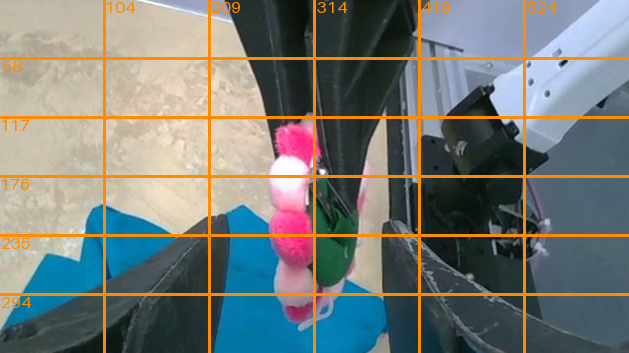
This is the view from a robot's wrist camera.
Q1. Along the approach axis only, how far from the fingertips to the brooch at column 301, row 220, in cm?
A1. 0.6

